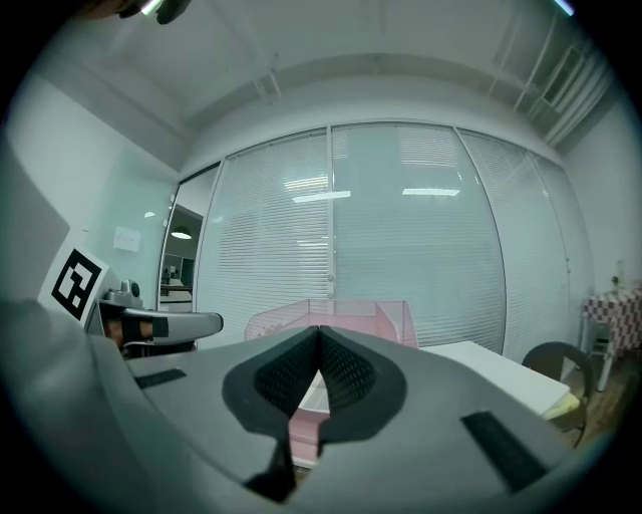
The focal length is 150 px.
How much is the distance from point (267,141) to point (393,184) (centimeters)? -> 116.1 cm
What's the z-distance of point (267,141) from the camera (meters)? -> 1.152 m
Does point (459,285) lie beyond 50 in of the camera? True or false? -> false
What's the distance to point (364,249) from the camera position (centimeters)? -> 80.7 cm
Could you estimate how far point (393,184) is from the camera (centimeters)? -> 84.2 cm
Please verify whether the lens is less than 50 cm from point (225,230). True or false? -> false
